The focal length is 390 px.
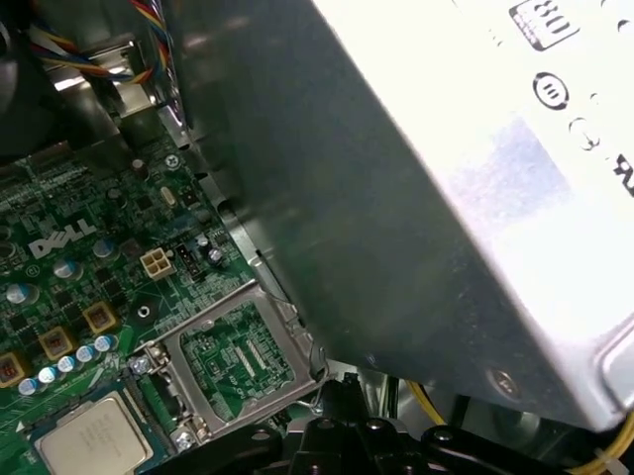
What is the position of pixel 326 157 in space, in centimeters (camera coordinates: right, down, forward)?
(0.2, -1.7, 7.7)

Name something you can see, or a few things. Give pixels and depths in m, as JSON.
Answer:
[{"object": "cpu", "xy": [94, 441], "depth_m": 0.151}, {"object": "metal housing", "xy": [416, 198], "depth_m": 0.058}]

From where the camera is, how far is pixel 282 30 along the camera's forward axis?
0.07 meters

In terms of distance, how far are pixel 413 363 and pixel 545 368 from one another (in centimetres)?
4.3

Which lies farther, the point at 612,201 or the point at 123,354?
the point at 123,354

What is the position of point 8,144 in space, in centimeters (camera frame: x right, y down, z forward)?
(-9.8, -3.1, 12.2)

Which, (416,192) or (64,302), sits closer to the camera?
(416,192)

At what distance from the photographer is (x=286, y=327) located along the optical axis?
0.602ft

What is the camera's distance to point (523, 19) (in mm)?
62

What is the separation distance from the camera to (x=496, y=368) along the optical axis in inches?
2.45

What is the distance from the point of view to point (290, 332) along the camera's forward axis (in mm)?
183

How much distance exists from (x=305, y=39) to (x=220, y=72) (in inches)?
2.10

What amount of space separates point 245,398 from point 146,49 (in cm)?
15.2

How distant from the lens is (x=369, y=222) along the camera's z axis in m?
0.07

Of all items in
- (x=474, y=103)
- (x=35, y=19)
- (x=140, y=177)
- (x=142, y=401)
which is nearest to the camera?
(x=474, y=103)

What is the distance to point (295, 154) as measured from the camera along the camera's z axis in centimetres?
8.9

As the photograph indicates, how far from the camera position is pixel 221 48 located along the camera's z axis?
0.10m

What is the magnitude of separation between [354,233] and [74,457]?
147mm
